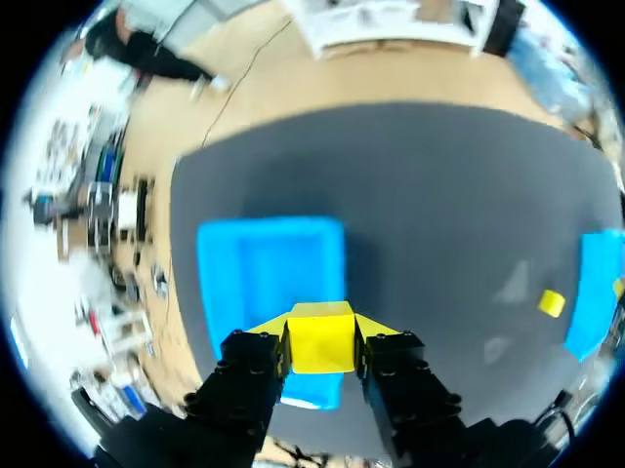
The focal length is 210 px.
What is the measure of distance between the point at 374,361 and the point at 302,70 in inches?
59.63

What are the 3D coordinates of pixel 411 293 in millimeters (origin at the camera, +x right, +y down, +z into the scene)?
(107, 66, 224)

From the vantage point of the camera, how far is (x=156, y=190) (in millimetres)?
1472

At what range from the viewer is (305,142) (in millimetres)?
250

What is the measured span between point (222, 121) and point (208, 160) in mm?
1299

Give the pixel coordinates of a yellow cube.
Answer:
(553, 302)

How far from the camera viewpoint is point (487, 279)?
0.195 meters

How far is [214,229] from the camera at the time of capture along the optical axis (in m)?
0.215

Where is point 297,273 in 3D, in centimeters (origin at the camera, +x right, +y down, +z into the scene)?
(-3.2, 4.5, 25.8)

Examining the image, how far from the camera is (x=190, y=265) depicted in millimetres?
319

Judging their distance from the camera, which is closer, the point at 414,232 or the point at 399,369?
the point at 399,369

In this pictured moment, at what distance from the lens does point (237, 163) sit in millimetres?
280

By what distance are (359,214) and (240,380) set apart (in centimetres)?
20.8

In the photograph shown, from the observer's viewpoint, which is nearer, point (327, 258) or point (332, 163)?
point (327, 258)

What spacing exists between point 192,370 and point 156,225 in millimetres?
1540

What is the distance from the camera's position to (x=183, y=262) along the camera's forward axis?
32.6 centimetres

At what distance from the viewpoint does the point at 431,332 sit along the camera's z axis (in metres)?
0.217

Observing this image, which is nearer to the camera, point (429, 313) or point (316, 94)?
point (429, 313)
